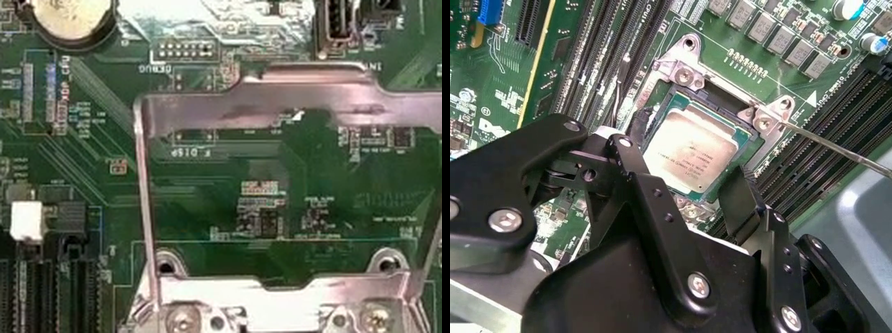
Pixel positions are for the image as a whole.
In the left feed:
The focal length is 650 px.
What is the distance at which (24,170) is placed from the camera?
162mm

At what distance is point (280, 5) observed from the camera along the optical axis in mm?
168

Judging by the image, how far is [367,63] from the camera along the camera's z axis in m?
0.17

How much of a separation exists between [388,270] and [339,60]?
0.06 meters

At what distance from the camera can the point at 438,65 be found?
0.17 meters

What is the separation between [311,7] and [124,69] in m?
0.05

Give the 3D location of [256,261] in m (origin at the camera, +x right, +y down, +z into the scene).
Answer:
(0.009, 0.023, 0.162)

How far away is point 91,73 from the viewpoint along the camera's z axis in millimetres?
165

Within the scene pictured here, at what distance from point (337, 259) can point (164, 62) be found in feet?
0.22

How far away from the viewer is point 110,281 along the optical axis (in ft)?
0.53

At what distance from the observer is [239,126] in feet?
0.54

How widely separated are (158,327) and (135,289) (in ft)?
0.04

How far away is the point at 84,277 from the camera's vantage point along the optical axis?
0.517 ft

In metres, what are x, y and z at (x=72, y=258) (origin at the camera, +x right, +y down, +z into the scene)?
(-0.034, 0.021, 0.150)

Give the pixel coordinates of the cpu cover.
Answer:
(192,102)
